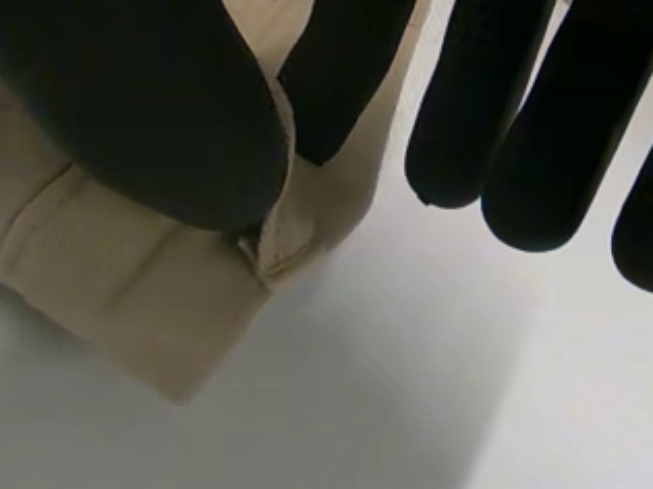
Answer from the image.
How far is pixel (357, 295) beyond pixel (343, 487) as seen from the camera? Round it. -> 5cm more distance.
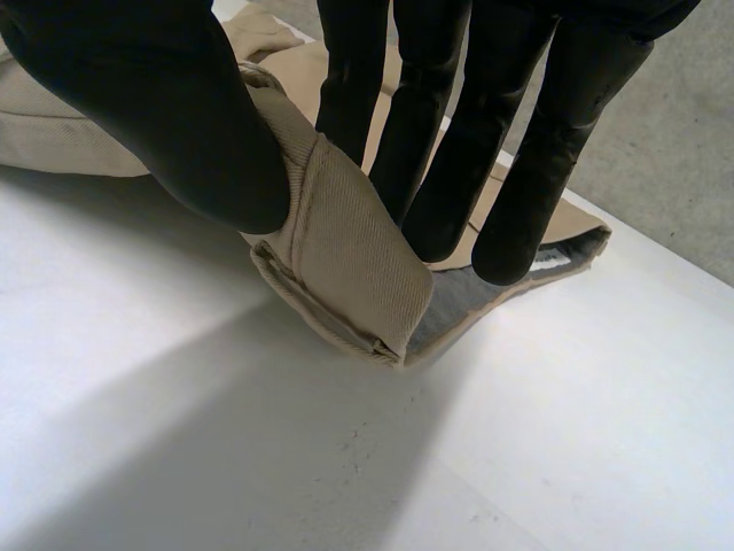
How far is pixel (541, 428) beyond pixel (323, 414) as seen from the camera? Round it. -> 4cm more distance.
